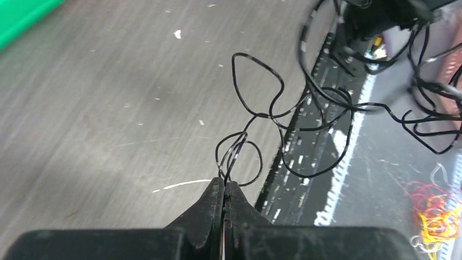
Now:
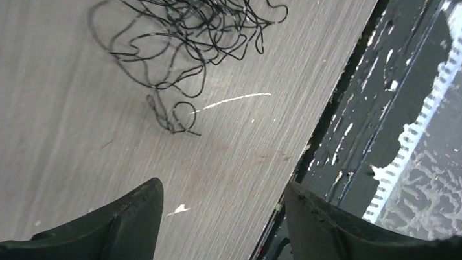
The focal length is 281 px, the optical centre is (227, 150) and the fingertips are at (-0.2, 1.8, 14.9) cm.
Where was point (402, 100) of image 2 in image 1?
[313, 193]
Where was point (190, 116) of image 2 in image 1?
[151, 194]
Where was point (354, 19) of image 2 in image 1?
[275, 133]
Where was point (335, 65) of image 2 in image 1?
[264, 163]
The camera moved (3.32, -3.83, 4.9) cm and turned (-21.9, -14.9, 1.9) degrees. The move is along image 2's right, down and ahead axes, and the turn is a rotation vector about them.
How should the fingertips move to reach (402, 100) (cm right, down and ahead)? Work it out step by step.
Same point in image 1: (313, 193)
Lens distortion: small
With the camera's turn undone = (313, 193) rotated by (21.9, 14.9, -1.9) degrees = (405, 77)
Shift in y = 77 - 100 = -23 px
Pixels from centre = 77 - 150 = -73 px
Depth = (focal length * move down - pixels from centre * move ahead) / shift = (281 * (-3.83) - (-73) * 4.9) / (-23) = (-1076.23 - (-357.7)) / (-23) = -718.53 / (-23) = 31.2 cm
Right of the camera ~ 19.8 cm
Down from the camera ~ -5.7 cm
Offset = (right, down, depth) - fingertips = (19.8, -5.7, 31.2) - (-0.2, 1.8, 14.9) = (20.0, -7.5, 16.3) cm
Between the fingers? no
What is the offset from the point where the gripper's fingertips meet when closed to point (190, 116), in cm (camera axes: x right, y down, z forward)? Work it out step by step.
Same point in image 1: (151, 194)
Lens distortion: small
With the camera's turn undone = (151, 194) rotated by (21.9, 14.9, -1.9) degrees = (226, 86)
Shift in x = 226 - 190 = 36 px
Pixels from centre = 226 - 227 = -1 px
Depth = (focal length * move right - pixels from centre * move ahead) / shift = (281 * 3.32 - (-1) * 4.9) / 36 = (932.92 - (-4.9)) / 36 = 937.82 / 36 = 26.1 cm
Right of the camera = (x - centre x) * depth / focal length = (190 - 227) * 26.1 / 281 = -3.4 cm
Down from the camera = (y - centre y) * depth / focal length = (116 - 150) * 26.1 / 281 = -3.2 cm
Offset = (right, down, depth) - fingertips = (-3.4, -3.2, 26.1) - (-0.2, 1.8, 14.9) = (-3.2, -5.0, 11.2) cm
Between the fingers? no
